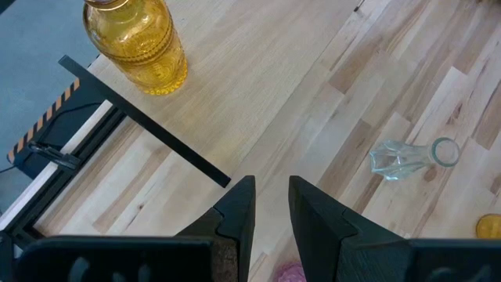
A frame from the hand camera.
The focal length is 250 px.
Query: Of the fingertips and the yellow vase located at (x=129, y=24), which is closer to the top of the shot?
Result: the yellow vase located at (x=129, y=24)
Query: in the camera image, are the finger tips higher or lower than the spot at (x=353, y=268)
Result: higher
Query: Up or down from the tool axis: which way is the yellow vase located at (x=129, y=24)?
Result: up
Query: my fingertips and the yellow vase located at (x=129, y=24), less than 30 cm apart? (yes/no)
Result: yes
